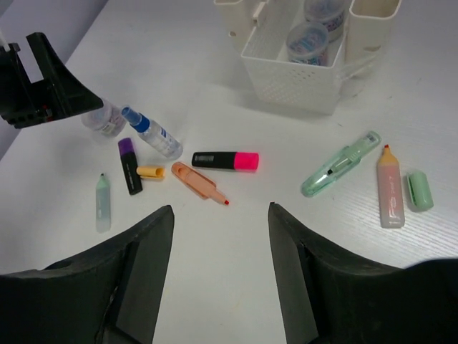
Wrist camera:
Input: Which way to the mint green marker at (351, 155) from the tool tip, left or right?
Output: right
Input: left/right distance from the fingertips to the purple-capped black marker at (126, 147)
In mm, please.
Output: left 174 millimeters
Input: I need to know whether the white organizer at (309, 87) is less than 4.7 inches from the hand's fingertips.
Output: no
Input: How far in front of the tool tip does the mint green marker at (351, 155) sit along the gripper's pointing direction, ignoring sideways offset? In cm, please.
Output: 17.0 centimeters
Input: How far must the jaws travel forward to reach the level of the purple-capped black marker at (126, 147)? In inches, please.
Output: 10.6 inches
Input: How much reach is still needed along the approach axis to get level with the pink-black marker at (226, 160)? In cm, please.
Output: 20.1 centimeters
